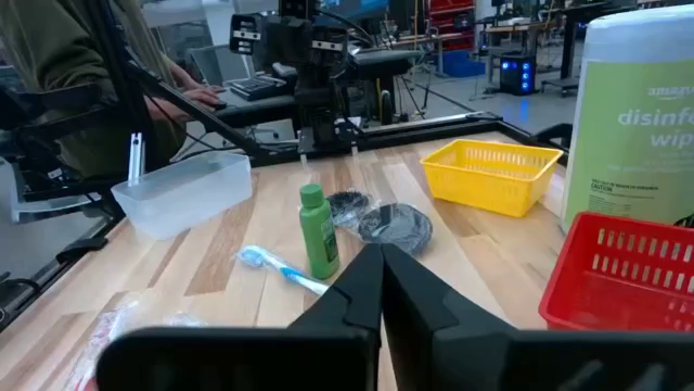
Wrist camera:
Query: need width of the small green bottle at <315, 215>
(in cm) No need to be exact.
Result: 3cm
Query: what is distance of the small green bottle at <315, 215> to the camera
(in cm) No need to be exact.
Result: 34cm
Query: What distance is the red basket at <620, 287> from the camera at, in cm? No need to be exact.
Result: 30cm
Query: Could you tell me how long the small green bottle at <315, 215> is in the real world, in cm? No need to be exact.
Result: 10cm
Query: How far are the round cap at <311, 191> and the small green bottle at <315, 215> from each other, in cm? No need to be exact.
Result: 2cm
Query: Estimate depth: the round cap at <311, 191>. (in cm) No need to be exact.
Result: 34cm
